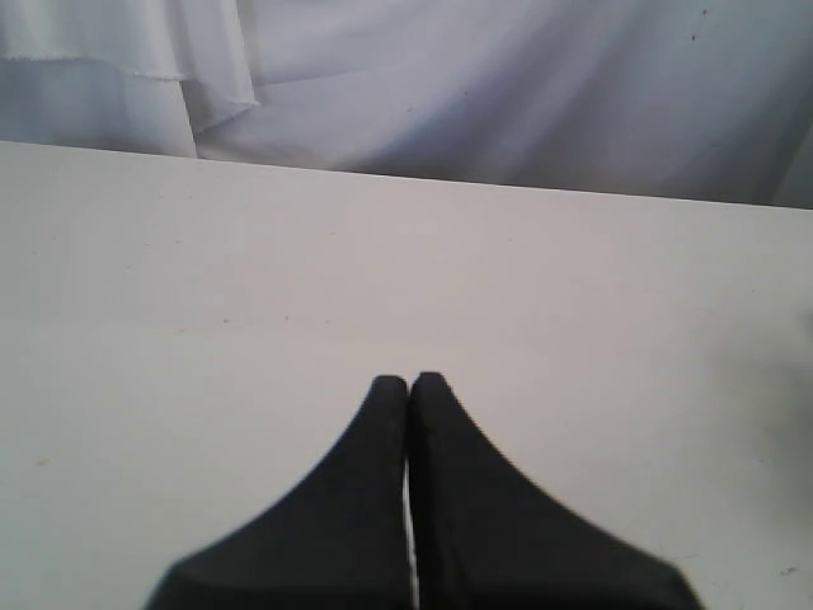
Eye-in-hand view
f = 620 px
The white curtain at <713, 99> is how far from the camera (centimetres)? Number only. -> 80.5
